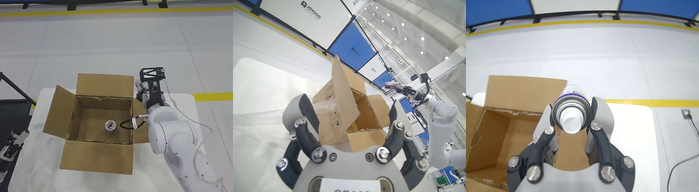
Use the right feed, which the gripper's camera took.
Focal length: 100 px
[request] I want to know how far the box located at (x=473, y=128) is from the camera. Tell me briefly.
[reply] The box located at (x=473, y=128) sits about 11.5 inches away.
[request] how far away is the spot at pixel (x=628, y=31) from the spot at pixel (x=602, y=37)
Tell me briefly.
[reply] It comes to 18.4 inches.
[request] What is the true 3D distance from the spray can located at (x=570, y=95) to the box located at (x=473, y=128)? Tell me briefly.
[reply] It comes to 16.6 inches.
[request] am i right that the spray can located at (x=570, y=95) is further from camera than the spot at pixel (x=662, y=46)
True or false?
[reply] False.
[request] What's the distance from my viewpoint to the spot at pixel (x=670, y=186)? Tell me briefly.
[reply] Roughly 31.5 inches.
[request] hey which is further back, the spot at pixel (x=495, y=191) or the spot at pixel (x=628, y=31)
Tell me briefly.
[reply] The spot at pixel (x=628, y=31) is the farther one.
